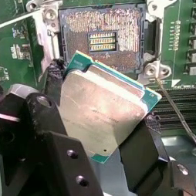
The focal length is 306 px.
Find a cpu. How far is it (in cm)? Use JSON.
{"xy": [101, 105], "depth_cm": 14.1}
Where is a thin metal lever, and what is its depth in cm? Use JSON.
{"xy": [178, 113], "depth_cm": 25.1}
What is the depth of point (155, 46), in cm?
22.2
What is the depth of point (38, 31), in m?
0.206
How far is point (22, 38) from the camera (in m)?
0.223
